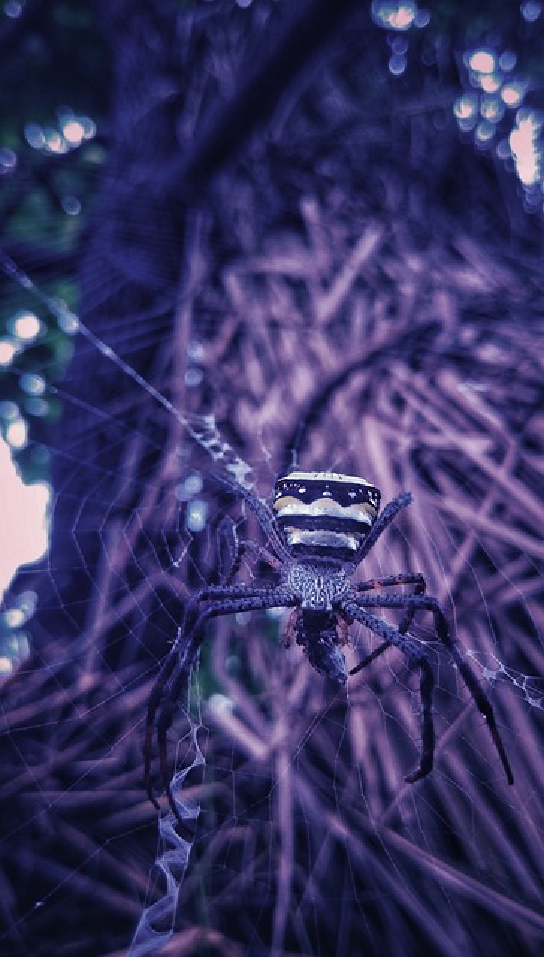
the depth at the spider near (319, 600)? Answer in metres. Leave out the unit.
0.063
